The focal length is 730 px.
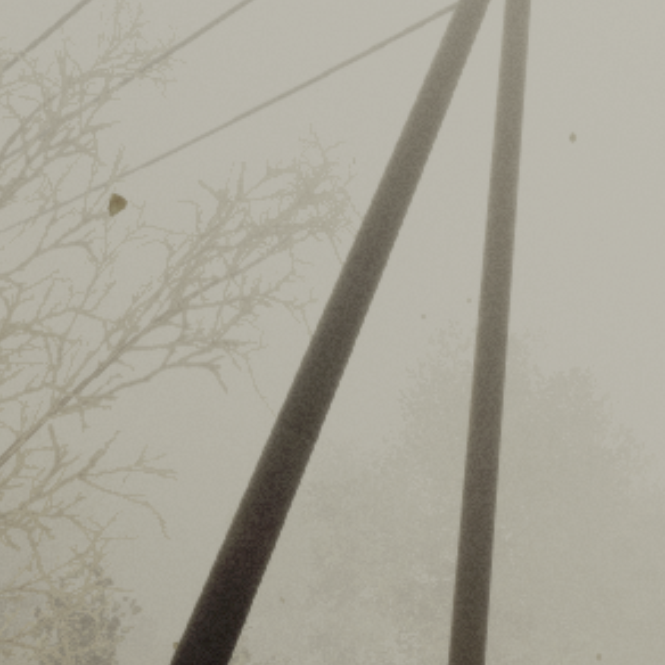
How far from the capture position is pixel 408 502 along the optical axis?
107 ft

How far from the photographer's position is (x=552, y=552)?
29.9 m

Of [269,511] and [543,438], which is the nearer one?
[269,511]

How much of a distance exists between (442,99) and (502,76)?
1098 millimetres

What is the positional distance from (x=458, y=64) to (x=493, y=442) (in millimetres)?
2717

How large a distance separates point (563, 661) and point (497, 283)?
23.5m

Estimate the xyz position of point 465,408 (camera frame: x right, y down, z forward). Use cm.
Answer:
(570, 316, 3048)

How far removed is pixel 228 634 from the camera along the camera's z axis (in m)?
3.56

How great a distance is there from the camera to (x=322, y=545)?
29702mm

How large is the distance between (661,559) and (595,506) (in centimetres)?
617

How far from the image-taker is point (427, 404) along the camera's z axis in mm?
29176

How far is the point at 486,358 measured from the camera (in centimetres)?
528

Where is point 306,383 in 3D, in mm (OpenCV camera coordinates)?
(-130, 278, 4065)

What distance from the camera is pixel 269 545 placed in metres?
3.76

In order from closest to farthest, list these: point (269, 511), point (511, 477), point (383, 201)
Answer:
point (269, 511) < point (383, 201) < point (511, 477)

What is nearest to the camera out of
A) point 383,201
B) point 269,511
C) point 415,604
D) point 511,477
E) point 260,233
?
point 269,511

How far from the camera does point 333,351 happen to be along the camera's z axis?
4150 millimetres

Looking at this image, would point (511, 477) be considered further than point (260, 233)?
Yes

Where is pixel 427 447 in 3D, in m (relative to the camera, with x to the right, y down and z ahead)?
(4.02, 4.71, 30.14)

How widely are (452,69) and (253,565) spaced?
3.57 metres

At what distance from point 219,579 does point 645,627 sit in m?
27.8
